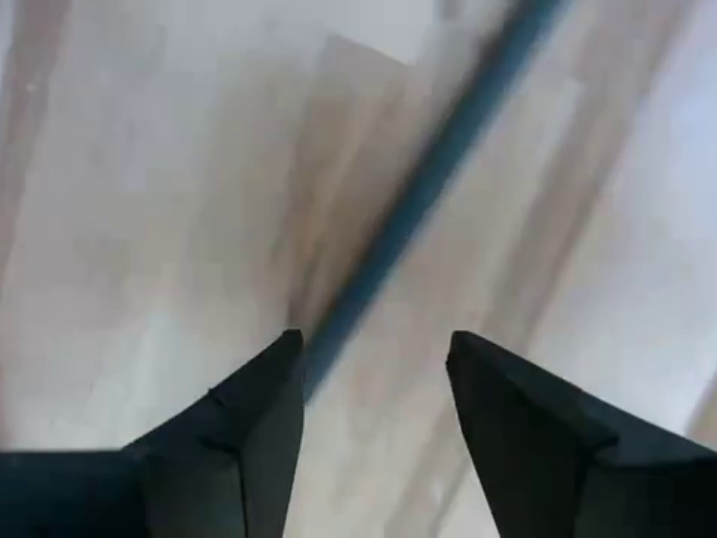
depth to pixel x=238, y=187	5 inches.
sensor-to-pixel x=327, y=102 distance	5 inches.
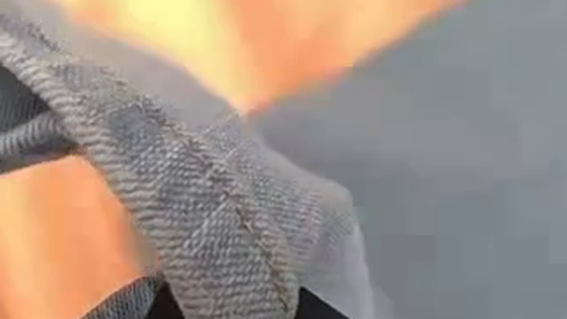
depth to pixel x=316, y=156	16 inches.
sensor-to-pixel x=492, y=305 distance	14 inches.
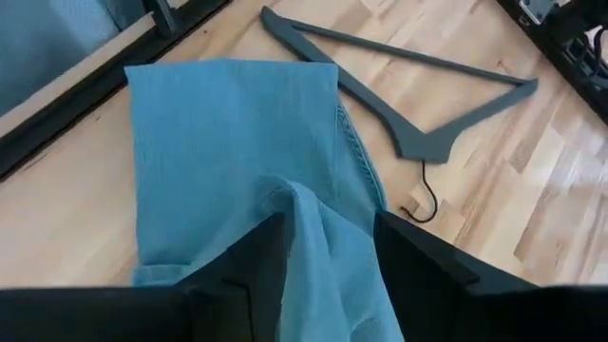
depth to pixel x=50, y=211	11 inches.
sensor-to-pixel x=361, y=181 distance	14 inches.
